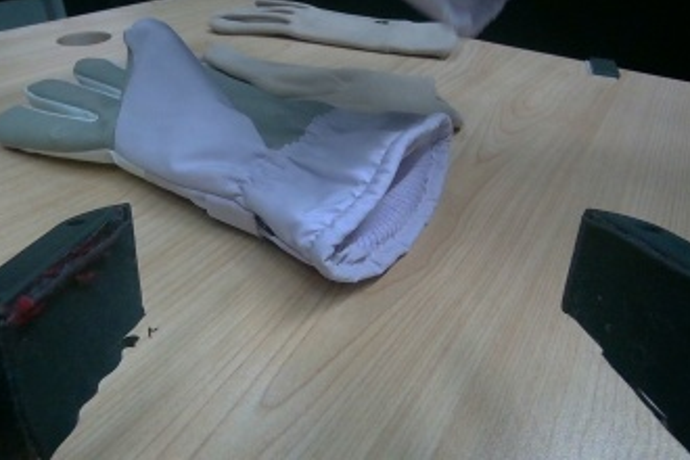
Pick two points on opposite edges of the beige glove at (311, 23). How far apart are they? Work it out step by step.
True size: about 24.2 cm
Endpoints: (223, 13), (456, 41)
Apparent size = sqrt((456 - 223)^2 + (41 - 13)^2) = 235 px
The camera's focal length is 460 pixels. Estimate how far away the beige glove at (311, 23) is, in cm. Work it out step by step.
Depth = focal length * true size / apparent size = 460 * 24.2 / 235 = 47.4 cm
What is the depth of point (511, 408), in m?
0.139
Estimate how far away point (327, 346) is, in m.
0.156
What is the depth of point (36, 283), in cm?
6.3
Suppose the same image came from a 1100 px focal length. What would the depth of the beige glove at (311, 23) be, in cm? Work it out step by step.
Depth = focal length * true size / apparent size = 1100 * 24.2 / 235 = 113.3 cm
